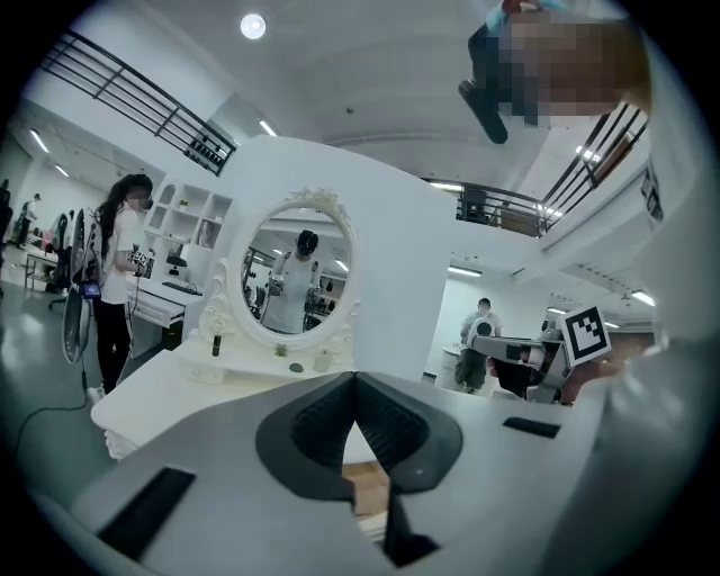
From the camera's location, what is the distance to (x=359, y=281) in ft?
2.606

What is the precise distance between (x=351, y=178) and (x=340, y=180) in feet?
0.338

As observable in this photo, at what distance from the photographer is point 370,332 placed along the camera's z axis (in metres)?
0.992

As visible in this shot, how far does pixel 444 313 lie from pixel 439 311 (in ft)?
8.874

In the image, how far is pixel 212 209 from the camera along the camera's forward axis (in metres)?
1.462

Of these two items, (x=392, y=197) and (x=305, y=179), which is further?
(x=305, y=179)

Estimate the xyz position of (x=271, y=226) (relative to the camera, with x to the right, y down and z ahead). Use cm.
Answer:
(-36.0, -25.4, 64.1)

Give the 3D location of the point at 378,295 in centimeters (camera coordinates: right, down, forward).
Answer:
(12.5, 4.7, 102.9)

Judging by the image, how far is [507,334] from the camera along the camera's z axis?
9.296 feet

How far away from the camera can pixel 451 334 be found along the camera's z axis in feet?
10.381

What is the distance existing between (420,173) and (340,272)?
5.679m

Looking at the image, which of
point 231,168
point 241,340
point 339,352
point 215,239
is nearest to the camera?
point 241,340

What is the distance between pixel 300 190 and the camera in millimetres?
633

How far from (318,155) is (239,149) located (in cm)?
242.6

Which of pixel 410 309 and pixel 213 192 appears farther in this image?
pixel 213 192

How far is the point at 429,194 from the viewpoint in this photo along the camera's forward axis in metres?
1.092

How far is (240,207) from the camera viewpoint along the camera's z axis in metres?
1.661

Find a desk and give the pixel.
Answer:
[167, 294]
